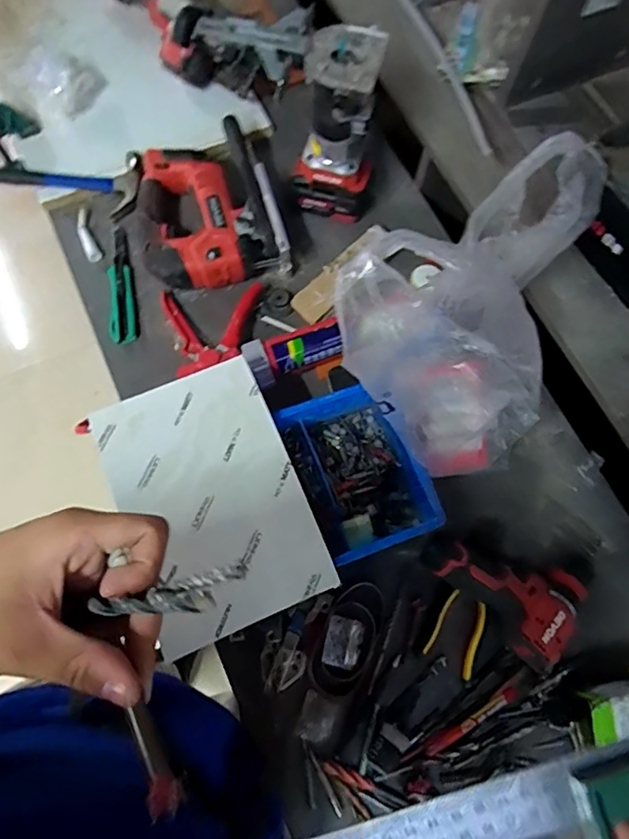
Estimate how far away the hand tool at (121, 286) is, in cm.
80.7
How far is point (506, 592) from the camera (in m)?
0.63
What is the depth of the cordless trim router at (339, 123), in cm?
74.5
